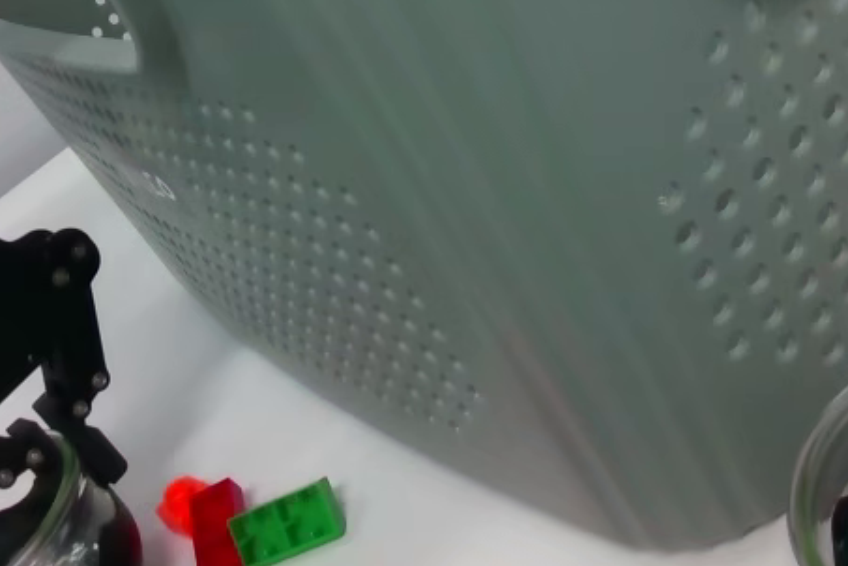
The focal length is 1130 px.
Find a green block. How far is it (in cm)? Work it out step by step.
Position in the image: (285, 527)
Opposite edges: (238, 548), (337, 505)
Span in pixels = sqrt((337 - 238)^2 + (548 - 505)^2) = 108 px
Physical span: about 3.4 cm
Depth = focal length * physical span / span in pixels = 1130 * 3.4 / 108 = 35.6 cm
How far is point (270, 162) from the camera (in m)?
0.250
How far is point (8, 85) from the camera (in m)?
0.761
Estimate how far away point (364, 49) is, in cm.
19.2
